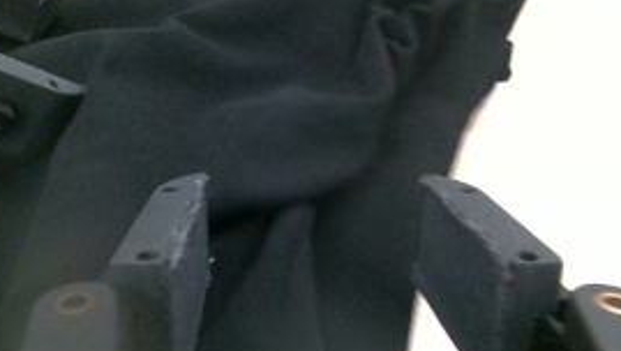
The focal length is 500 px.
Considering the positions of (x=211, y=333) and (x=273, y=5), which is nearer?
(x=211, y=333)

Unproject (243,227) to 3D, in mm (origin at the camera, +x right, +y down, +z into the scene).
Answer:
(-17, 13, 124)

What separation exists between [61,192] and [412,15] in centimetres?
12.8

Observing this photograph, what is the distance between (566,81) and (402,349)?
0.147 m

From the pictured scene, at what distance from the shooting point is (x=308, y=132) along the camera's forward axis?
0.480 feet

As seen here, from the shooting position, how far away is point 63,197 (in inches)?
4.68

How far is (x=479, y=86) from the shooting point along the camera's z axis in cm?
18.2

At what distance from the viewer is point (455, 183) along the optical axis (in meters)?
0.096

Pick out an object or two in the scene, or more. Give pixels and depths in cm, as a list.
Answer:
- cloth [301, 137]: 14.5 cm

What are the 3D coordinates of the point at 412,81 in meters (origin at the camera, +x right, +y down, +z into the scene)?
(0.033, -0.031, 0.170)

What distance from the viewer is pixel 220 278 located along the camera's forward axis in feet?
0.360

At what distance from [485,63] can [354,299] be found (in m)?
0.112

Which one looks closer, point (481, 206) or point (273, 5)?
point (481, 206)

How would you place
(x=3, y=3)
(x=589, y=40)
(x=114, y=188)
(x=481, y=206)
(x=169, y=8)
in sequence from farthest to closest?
(x=589, y=40)
(x=169, y=8)
(x=3, y=3)
(x=114, y=188)
(x=481, y=206)

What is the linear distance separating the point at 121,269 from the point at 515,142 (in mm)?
155

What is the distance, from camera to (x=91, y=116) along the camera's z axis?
13.1 centimetres

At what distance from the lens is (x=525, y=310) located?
2.87 inches

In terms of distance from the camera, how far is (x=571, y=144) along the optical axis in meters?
0.186
